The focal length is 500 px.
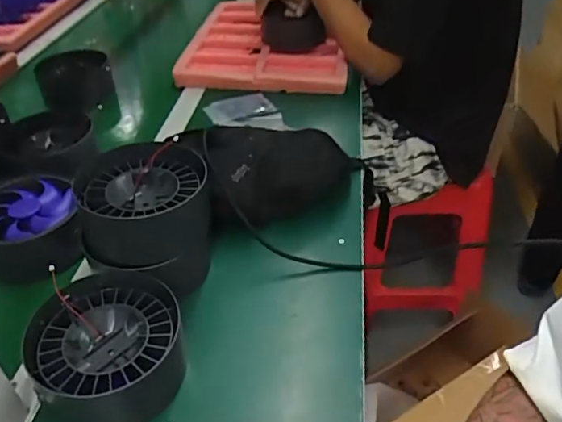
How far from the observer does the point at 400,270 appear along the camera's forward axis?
4.836ft

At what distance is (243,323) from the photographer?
0.528 metres

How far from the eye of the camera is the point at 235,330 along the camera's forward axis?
20.39 inches

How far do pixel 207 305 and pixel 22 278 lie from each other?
265 mm

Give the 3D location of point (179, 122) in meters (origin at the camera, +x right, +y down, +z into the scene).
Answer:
(-0.212, -0.184, 1.023)

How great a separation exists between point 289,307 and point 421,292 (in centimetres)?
91.5

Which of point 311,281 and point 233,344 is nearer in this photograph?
point 233,344

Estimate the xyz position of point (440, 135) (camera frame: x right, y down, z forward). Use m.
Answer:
(0.376, -0.180, 1.207)

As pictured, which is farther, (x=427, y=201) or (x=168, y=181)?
(x=427, y=201)

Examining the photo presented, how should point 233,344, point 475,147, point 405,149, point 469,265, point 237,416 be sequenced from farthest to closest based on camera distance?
point 469,265
point 475,147
point 405,149
point 233,344
point 237,416

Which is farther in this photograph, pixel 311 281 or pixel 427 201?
pixel 427 201

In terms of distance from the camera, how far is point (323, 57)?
1.051 m

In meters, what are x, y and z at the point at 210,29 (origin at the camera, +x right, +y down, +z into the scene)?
(-0.182, -0.462, 1.255)

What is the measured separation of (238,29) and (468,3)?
0.530 meters

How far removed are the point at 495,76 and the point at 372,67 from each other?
0.411 m

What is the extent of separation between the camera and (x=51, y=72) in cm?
96.2

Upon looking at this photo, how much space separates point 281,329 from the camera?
52.6 cm

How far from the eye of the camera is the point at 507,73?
3.988ft

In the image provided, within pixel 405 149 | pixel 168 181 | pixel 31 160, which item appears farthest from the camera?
pixel 405 149

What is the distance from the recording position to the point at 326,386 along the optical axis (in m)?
0.477

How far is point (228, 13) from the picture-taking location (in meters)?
1.307

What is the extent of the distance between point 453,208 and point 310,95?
48.9 centimetres

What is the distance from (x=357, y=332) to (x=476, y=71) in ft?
2.910
